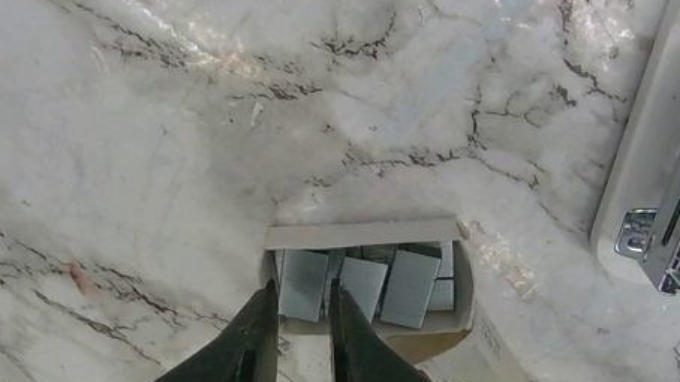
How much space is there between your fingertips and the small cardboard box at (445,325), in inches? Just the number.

1.7

